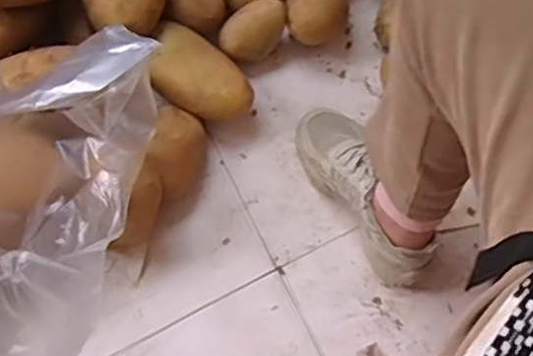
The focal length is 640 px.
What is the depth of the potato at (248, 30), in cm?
89.9
